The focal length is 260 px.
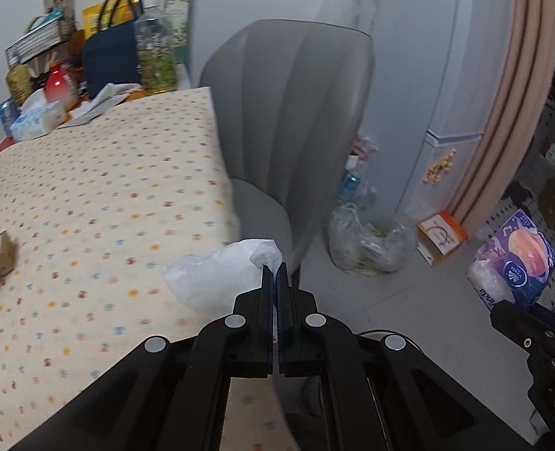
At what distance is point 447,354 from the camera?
2.558 feet

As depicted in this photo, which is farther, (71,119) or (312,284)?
(312,284)

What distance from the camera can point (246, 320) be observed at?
0.264 feet

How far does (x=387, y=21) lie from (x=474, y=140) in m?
0.637

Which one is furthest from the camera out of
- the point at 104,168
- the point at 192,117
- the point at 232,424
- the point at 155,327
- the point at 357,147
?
the point at 357,147

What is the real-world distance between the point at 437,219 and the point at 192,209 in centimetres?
126.4

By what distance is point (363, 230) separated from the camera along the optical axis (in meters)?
0.950

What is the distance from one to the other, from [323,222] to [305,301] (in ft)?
1.478

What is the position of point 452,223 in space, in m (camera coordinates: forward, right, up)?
(1.116, 0.913, -0.005)

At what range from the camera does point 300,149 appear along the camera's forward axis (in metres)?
0.556

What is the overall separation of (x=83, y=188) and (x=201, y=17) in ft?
2.643

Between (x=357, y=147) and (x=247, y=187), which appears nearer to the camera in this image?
(x=247, y=187)

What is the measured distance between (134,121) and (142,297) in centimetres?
34.4

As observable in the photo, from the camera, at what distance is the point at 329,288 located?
1.004m

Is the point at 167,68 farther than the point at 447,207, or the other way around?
the point at 447,207

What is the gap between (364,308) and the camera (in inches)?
37.14

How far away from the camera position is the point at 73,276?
0.176 metres

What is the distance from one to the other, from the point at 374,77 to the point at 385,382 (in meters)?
1.113

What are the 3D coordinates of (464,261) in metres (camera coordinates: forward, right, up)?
(1.088, 0.992, -0.209)

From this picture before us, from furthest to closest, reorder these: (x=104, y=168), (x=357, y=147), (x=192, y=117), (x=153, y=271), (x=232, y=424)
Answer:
(x=357, y=147) > (x=192, y=117) > (x=104, y=168) > (x=153, y=271) > (x=232, y=424)

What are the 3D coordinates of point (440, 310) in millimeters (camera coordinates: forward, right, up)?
(918, 714, -385)

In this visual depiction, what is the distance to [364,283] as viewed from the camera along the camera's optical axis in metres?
1.018

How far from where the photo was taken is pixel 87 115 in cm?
40.2
